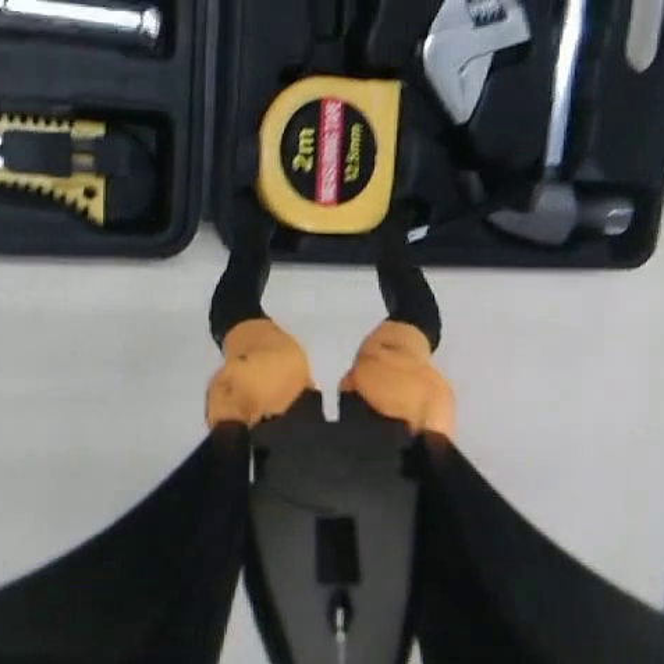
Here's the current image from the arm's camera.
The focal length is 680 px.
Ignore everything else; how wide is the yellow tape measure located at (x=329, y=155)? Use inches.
2.2 inches
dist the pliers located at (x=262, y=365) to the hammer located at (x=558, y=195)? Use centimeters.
22.7 centimeters
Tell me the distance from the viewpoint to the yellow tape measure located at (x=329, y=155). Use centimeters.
26.8 centimeters
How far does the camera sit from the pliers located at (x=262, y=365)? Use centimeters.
12.2 centimeters
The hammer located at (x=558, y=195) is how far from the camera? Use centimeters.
30.6 centimeters
